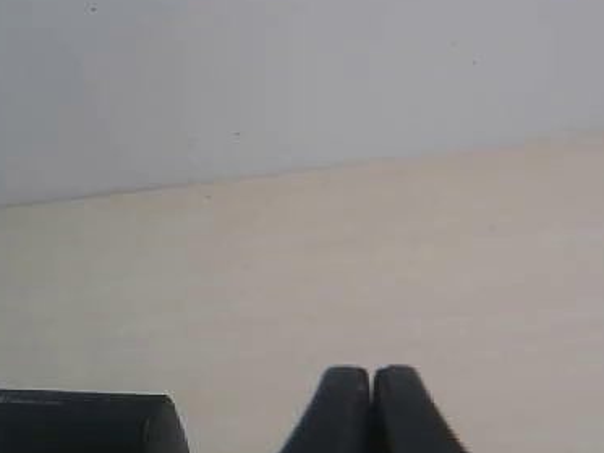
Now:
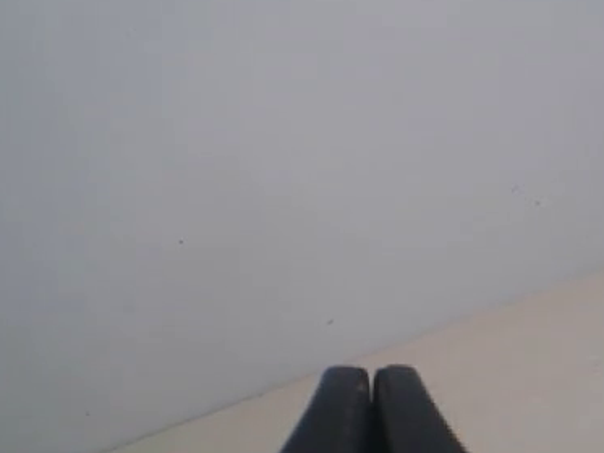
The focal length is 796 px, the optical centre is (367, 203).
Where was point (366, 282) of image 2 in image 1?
[279, 102]
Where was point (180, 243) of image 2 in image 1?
[87, 11]
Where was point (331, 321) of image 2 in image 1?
[233, 133]
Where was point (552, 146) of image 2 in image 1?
[501, 6]
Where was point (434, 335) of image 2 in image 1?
[335, 171]
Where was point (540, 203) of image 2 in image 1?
[472, 62]
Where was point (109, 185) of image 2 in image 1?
out of view
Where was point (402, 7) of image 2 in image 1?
out of view
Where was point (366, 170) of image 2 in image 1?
out of view
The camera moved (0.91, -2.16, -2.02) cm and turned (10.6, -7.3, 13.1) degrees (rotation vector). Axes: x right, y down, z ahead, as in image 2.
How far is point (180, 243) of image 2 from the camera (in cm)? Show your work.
Same point in image 1: (87, 11)
Lens distortion: small
Corrected for the turn = (87, 11) rotated by (-10.6, 7.3, -13.1) degrees = (183, 218)
Shift in y = 218 - 243 = -25 px
Pixels from centre = 218 - 203 = 15 px
Depth = (focal length * move down - pixels from centre * move ahead) / shift = (796 * (-2.16) - 15 * (-2.02)) / (-25) = (-1719.36 - (-30.3)) / (-25) = -1689.06 / (-25) = 67.6 cm
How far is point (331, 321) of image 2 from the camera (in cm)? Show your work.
Same point in image 1: (233, 133)
Lens distortion: small
Corrected for the turn = (233, 133) rotated by (-10.6, 7.3, -13.1) degrees = (339, 300)
Shift in y = 300 - 321 = -21 px
Pixels from centre = 300 - 203 = 97 px
Depth = (focal length * move down - pixels from centre * move ahead) / shift = (796 * (-2.16) - 97 * (-2.02)) / (-21) = (-1719.36 - (-195.94)) / (-21) = -1523.42 / (-21) = 72.5 cm
